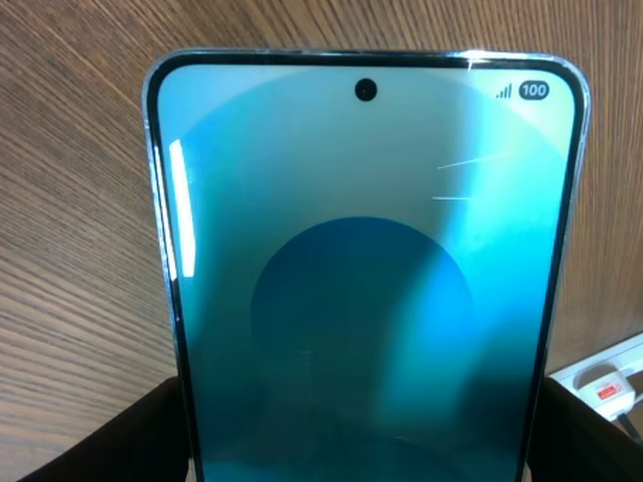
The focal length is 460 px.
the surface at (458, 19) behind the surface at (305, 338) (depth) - 6.4 centimeters
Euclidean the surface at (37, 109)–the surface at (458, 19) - 13.3 centimeters
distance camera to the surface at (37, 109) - 14.1 centimeters
